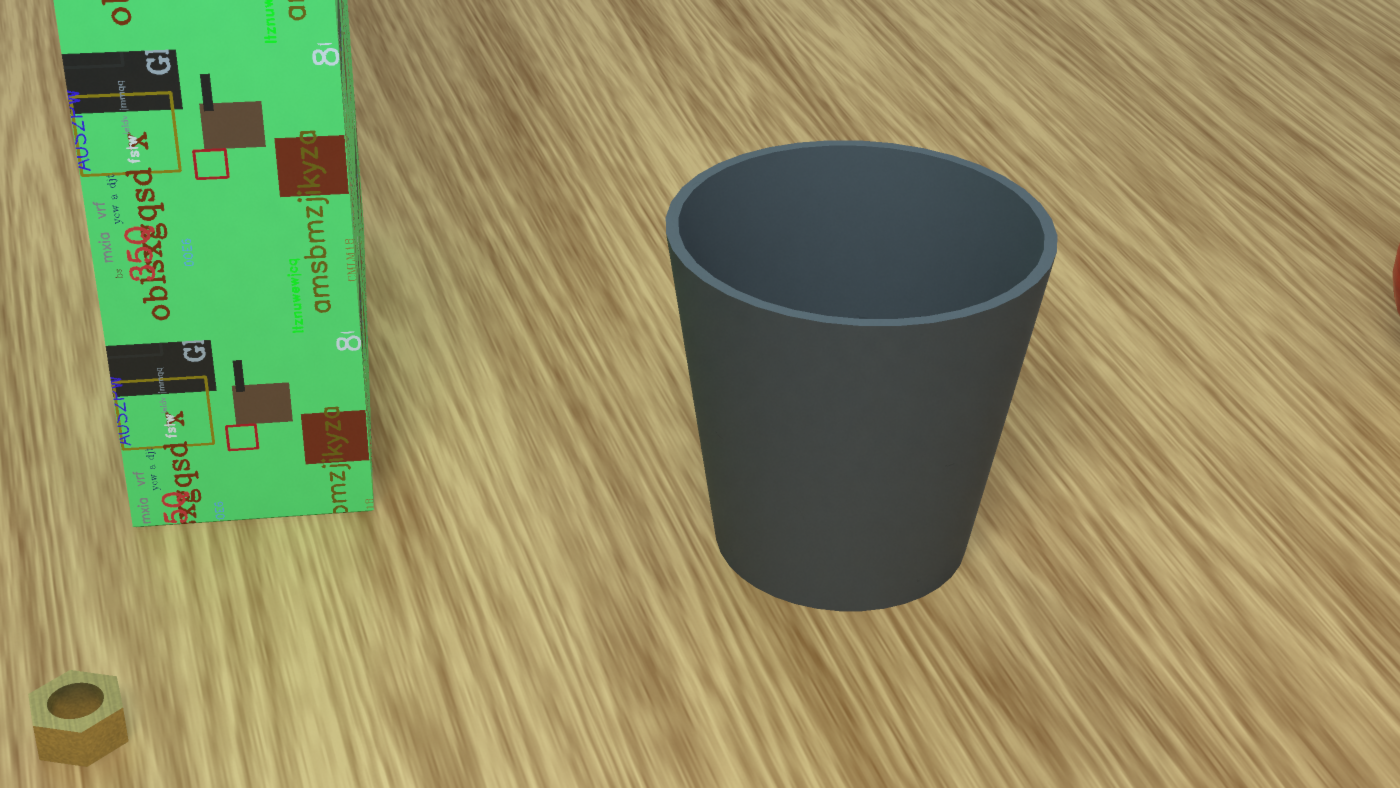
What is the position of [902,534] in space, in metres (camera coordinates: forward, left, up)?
(0.512, -0.048, -0.033)

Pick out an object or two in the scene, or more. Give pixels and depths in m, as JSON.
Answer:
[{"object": "nut", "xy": [78, 718], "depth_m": 0.474}]

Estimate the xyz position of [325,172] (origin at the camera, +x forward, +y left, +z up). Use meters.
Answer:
(0.504, 0.087, 0.051)

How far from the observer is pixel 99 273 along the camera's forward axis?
0.510m

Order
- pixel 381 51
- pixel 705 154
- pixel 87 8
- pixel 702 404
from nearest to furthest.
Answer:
pixel 87 8
pixel 702 404
pixel 705 154
pixel 381 51

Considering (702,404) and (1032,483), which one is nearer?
(702,404)

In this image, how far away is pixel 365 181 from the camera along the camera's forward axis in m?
0.714

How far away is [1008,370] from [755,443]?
0.198 ft

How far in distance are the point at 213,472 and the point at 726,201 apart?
145 millimetres

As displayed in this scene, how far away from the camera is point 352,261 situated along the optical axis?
518 millimetres

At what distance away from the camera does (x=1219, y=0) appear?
0.859 m

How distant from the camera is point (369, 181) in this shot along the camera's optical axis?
0.714 metres

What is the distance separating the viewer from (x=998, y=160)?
736 millimetres

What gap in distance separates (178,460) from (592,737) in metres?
0.133

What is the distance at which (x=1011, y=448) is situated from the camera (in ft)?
1.929

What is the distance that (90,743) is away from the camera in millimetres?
473

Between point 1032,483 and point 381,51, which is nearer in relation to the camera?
point 1032,483

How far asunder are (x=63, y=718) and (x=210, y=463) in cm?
8.1
